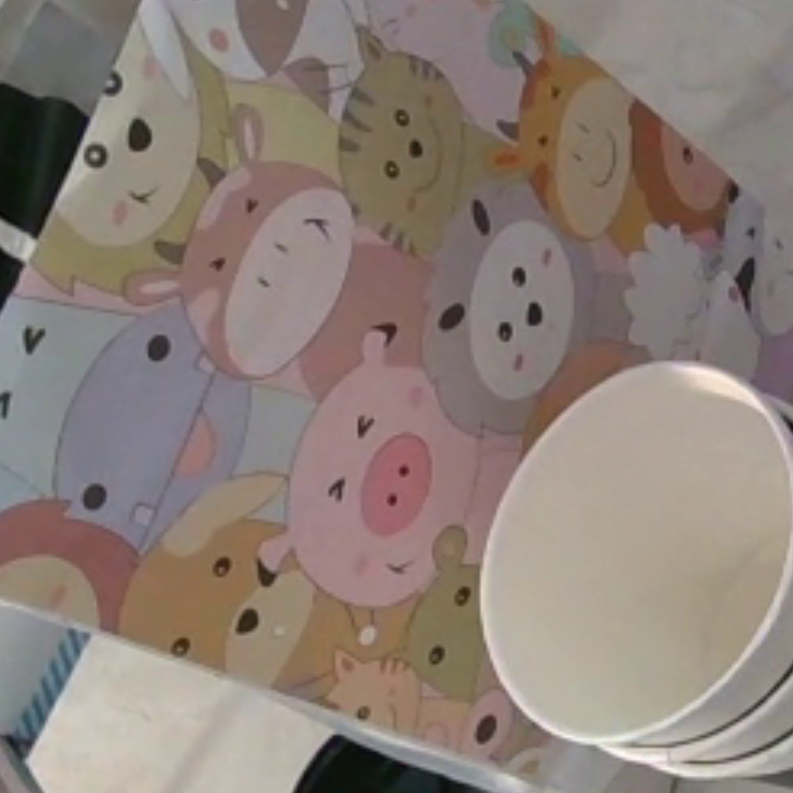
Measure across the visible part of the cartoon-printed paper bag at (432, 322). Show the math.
True size ≈ 19.8 cm
Opposite edges: (270, 686), (559, 39)
Apparent size = √((559 - 270)² + (686 - 39)²) = 709 px
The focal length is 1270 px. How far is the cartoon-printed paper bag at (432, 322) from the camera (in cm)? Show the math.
Depth = focal length · true size / apparent size = 1270 · 19.8 / 709 = 35.5 cm
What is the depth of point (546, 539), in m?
0.318
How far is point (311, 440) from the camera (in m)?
0.326
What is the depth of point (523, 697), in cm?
28.5
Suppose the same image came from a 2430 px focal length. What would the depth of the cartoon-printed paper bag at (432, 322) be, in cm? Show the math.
Depth = focal length · true size / apparent size = 2430 · 19.8 / 709 = 67.9 cm
